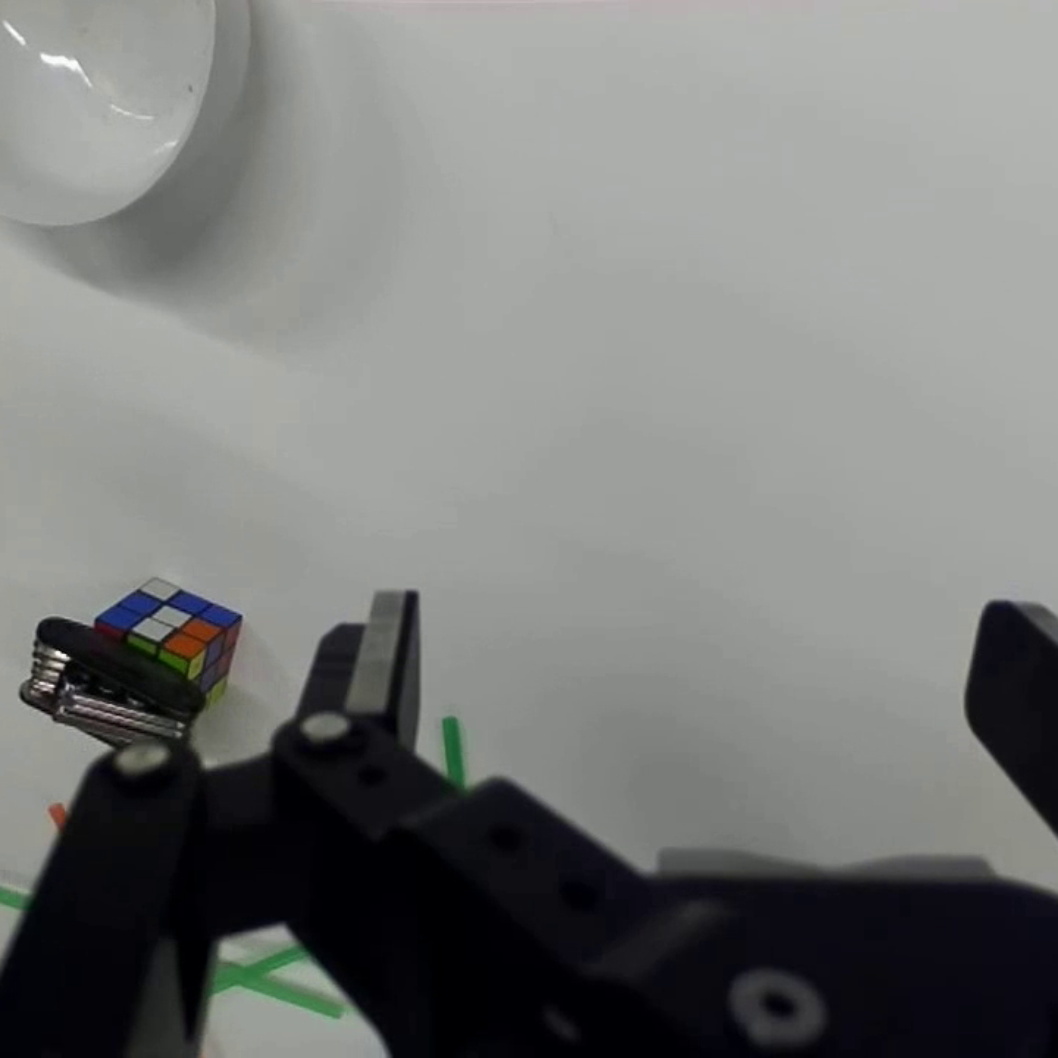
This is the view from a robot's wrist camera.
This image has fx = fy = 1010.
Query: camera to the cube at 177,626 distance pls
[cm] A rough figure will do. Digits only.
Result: 50
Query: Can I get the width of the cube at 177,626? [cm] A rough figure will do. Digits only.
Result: 6
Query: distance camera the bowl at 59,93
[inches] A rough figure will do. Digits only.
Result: 18
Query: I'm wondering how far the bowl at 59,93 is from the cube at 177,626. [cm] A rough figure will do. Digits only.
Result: 25
